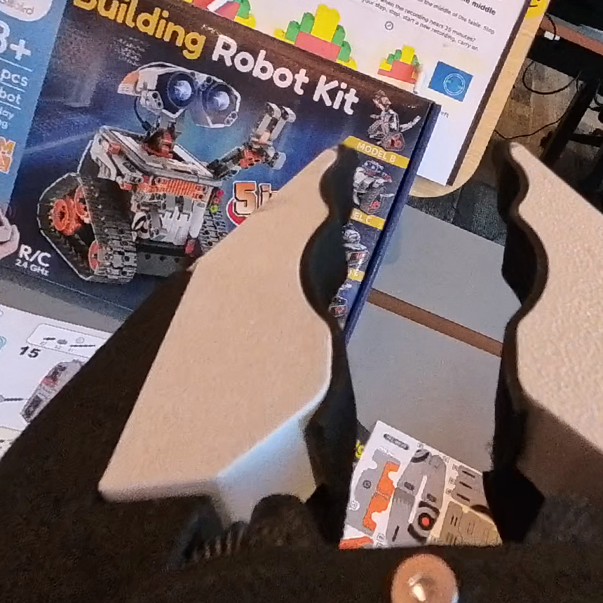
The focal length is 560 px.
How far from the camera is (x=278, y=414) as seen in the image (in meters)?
0.076

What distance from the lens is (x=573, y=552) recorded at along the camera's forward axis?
5.4 centimetres

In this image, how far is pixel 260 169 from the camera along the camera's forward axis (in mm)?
403

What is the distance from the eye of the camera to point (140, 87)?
0.401 metres

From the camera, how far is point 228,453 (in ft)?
0.242

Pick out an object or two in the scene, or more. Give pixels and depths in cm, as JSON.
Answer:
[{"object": "sticker sheet", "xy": [416, 496], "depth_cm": 42.5}]

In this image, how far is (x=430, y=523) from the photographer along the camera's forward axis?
41.4cm
